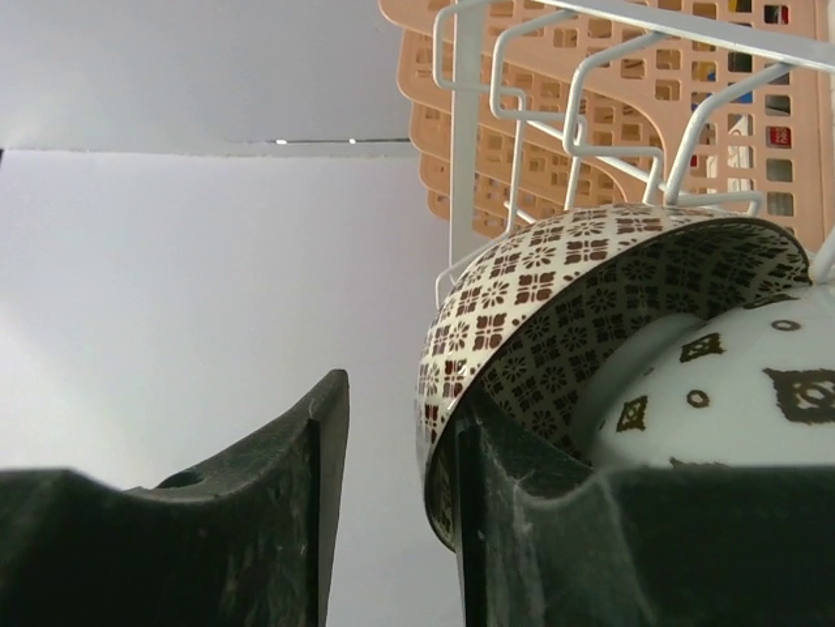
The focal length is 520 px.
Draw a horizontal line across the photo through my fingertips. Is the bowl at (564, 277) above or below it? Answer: above
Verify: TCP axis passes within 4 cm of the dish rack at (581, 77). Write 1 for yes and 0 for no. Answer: 0
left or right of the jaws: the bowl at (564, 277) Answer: right
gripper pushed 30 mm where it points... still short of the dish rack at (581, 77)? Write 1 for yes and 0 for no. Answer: 1
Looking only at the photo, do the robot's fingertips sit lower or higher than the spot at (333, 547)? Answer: higher
